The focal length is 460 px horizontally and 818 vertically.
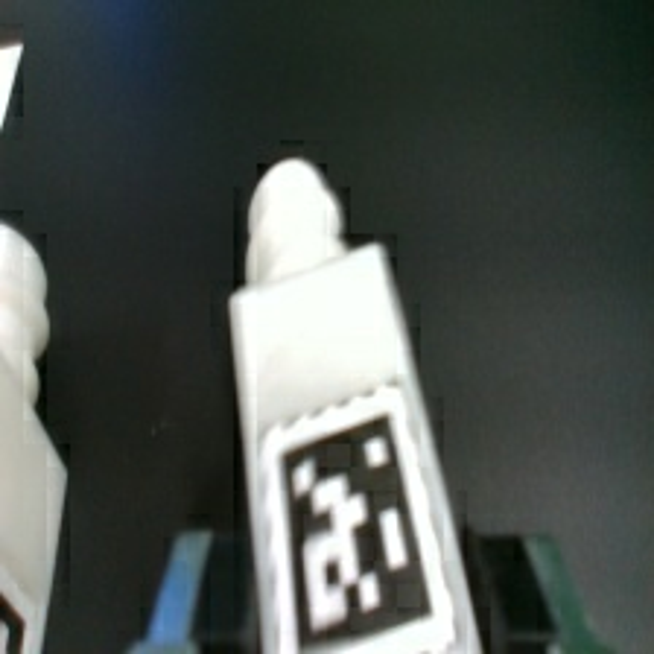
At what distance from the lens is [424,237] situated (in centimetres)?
13.5

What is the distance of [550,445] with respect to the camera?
11.0cm

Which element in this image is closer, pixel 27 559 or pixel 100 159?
pixel 27 559

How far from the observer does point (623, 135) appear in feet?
0.487

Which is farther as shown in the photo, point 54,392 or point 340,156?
point 340,156

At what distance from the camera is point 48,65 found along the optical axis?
6.70 inches

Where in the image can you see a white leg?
(328, 395)

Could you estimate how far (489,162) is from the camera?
146mm

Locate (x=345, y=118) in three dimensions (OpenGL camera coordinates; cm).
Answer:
(0.5, 3.9, -15.5)

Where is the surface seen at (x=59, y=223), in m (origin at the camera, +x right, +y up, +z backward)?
(-0.082, 0.017, -0.140)

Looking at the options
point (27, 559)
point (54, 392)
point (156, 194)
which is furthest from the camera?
point (156, 194)

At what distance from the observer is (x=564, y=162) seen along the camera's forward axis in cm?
14.4

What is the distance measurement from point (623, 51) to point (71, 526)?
0.191 metres

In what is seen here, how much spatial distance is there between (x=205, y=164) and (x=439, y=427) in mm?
87

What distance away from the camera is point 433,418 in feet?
0.370

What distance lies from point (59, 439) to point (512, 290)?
0.119 m

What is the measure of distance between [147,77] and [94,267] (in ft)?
0.169

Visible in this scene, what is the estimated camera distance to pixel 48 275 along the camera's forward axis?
13.3 cm
